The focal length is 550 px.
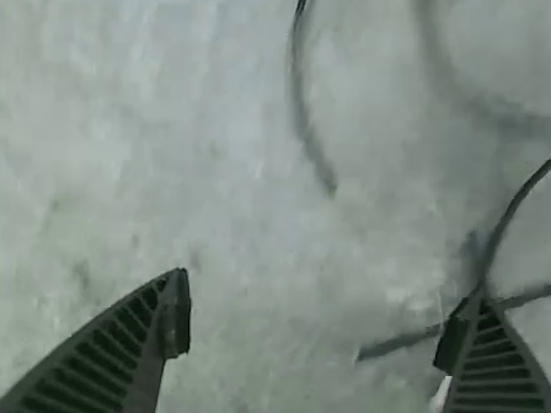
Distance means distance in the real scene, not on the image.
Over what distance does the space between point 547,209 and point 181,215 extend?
0.193m

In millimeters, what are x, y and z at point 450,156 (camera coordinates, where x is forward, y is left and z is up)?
(292, -90, 26)

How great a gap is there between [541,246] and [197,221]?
0.603 ft

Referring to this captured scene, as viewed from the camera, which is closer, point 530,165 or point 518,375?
point 518,375

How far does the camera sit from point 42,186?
258 mm

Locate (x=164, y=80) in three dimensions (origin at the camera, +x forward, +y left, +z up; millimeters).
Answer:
(262, 53, 60)

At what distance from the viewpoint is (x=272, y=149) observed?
0.275 m

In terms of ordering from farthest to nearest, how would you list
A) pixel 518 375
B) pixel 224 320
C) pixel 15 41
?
1. pixel 224 320
2. pixel 15 41
3. pixel 518 375

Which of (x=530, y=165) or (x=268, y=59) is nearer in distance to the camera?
(x=268, y=59)

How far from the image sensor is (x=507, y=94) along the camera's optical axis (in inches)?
11.58

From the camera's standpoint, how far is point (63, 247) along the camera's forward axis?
262mm

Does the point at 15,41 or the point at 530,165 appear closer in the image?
the point at 15,41

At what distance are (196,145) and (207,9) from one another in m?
0.065

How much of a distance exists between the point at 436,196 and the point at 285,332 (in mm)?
105

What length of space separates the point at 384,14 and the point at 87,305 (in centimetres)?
20.5

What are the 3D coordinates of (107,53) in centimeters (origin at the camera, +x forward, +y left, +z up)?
(25.6, 7.9, 7.2)

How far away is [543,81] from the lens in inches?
11.70

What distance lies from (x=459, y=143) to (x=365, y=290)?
3.54 inches

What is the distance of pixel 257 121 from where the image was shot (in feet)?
0.893

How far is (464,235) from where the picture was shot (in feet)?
0.977

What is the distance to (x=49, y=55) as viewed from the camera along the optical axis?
0.826 ft

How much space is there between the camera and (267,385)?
287mm

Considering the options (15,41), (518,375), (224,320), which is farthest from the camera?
(224,320)
